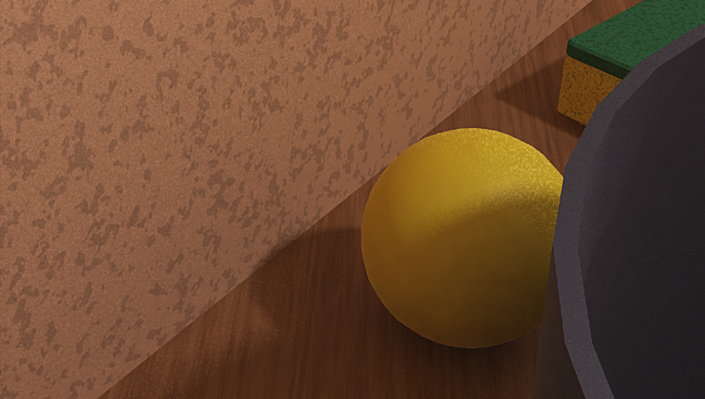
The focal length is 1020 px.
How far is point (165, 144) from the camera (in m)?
0.243
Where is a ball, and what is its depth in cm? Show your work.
Position in the image: (463, 237)
Edge pixels: (441, 343), (473, 128)
Span in pixels = √((473 - 441)² + (343 - 128)²) = 217 px
Real span ≈ 5.4 cm
Depth = focal length × real span / span in pixels = 1020 × 5.4 / 217 = 25.4 cm
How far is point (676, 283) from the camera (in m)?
0.209
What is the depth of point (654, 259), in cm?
19.8
